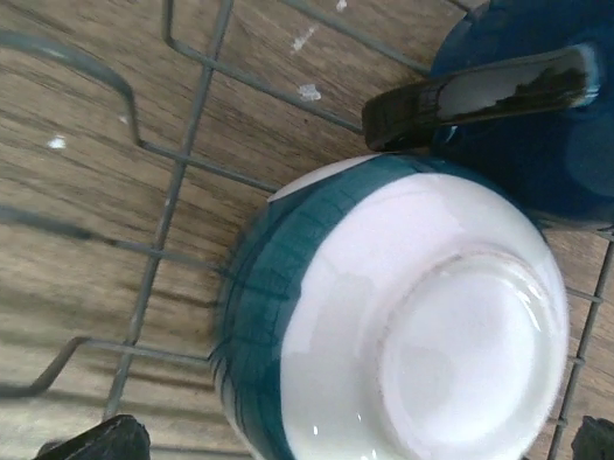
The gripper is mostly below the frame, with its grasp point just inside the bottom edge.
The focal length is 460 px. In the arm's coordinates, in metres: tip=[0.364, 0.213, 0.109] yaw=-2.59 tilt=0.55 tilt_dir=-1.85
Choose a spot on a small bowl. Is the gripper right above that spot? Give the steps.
Small bowl: at (391, 350)
Where the gripper would land: (346, 429)
Gap right in the picture: about 0.008 m
Gap up in the picture: about 0.019 m
Picture right, in the arm's axes = (cos(yaw), sin(yaw)) = (cos(-2.59), sin(-2.59)) = (-0.852, -0.524)
Picture up, in the arm's axes = (-sin(yaw), cos(yaw)) = (0.524, -0.852)
Move = gap right * picture right + gap up * picture up = 0.008 * (-0.852, -0.524) + 0.019 * (0.524, -0.852) = (0.003, -0.020) m
Goal = tip + move = (0.364, 0.213) + (0.003, -0.020) = (0.367, 0.193) m
Distance to move = sqrt(0.003^2 + (-0.020)^2) = 0.02022 m
Lined up (within 0.02 m)? 0.02022 >= 0.02, so no
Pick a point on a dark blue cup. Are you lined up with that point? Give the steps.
Dark blue cup: at (601, 131)
Where the gripper would land: (346, 429)
Gap right in the picture: about 0.060 m
Gap up in the picture: about 0.069 m
Picture right, in the arm's axes = (cos(yaw), sin(yaw)) = (cos(-2.59), sin(-2.59)) = (-0.852, -0.524)
Picture up, in the arm's axes = (-sin(yaw), cos(yaw)) = (0.524, -0.852)
Move = gap right * picture right + gap up * picture up = 0.060 * (-0.852, -0.524) + 0.069 * (0.524, -0.852) = (-0.015, -0.090) m
Goal = tip + move = (0.364, 0.213) + (-0.015, -0.090) = (0.349, 0.123) m
Distance to move = sqrt((-0.015)^2 + (-0.090)^2) = 0.091 m
Lined up (within 0.02 m)? 0.091 >= 0.02, so no
